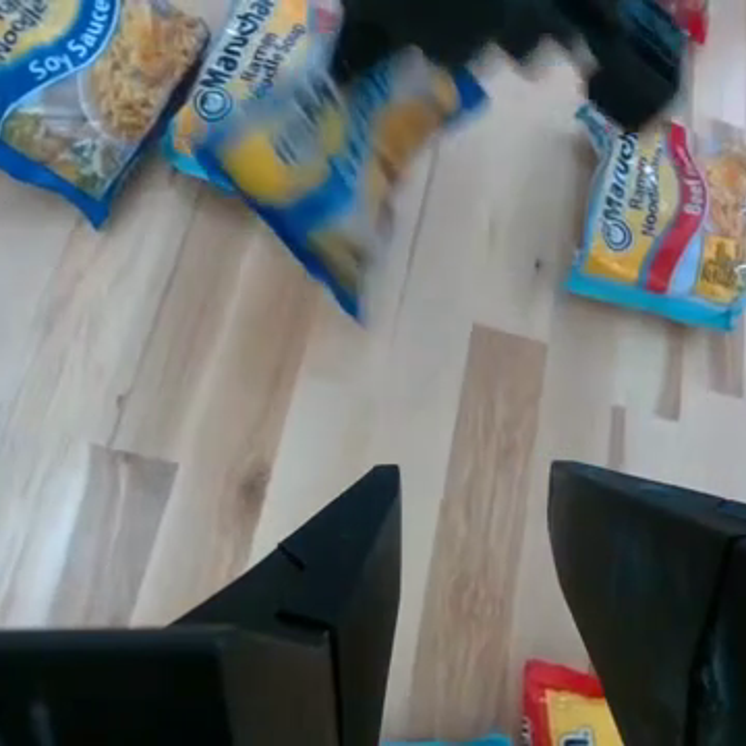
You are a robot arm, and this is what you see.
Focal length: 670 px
Which sideways direction should the gripper take to stay clear of the beef packet near <662, 262>? left
Which direction, right or left, would a robot push the blue Maruchan noodle packet near <48, 75> to get it to the beef packet near <662, 262>? right
Answer right or left: which side of the gripper is the round logo near <214, 100> on in the image? left
Is the beef packet near <662, 262> down or up from the blue Maruchan noodle packet near <48, 75>, going by the image? down
Looking at this image, if the gripper moves 0.7 m forward, will the fingertips stop short of the beef packet near <662, 262>? nope
Regarding the picture, is the round logo near <214, 100> down or up from the beef packet near <662, 262>? up
